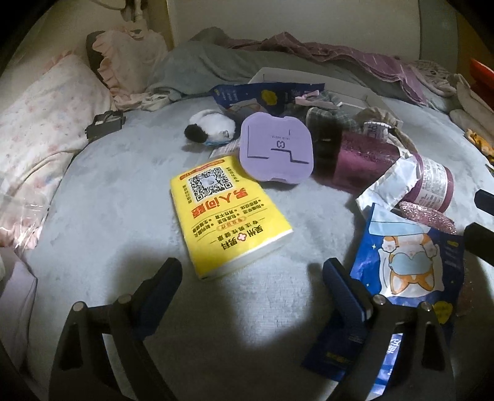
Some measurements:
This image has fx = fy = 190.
Can you tell me whether the cartoon corgi at (404,262) or the small black-and-white plush at (212,125) is closer to the camera? cartoon corgi
Could you tell me whether the yellow tissue pack at (228,215) would fit into a gap 10 centimeters wide? Return a boolean. true
how far away is the lilac case at (276,148) from the small black-and-white plush at (212,125)
In cm, please. Number only. 9.1
